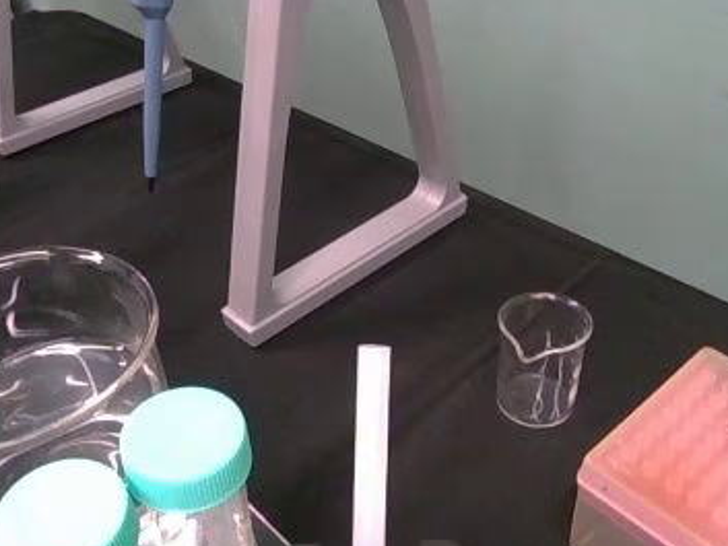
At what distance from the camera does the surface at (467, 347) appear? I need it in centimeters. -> roughly 40.6 cm
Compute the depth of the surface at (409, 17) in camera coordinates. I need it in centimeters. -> roughly 38.8 cm
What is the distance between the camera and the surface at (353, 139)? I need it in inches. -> roughly 22.3 in
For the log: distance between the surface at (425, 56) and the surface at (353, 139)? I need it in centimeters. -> roughly 16.3 cm
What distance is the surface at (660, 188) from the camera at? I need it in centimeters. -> roughly 73.3 cm
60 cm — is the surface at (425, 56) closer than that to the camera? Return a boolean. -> true
